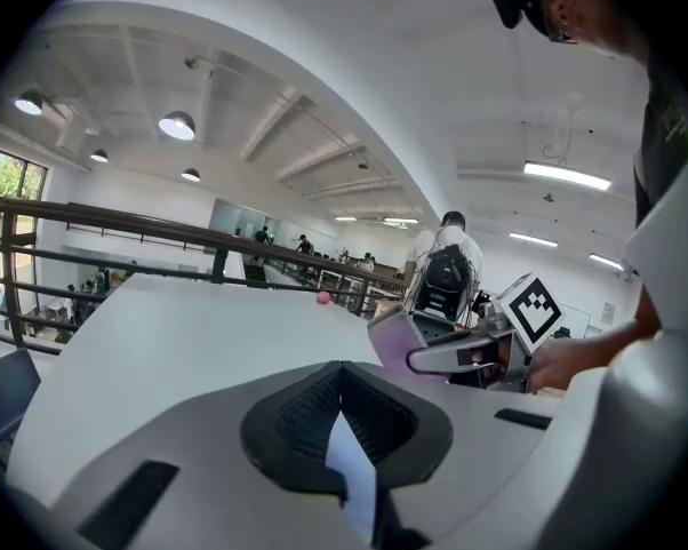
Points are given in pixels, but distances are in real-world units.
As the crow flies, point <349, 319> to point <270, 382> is 31 inches.
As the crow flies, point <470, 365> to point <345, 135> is 163 inches.
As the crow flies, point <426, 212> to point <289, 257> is 96 inches.
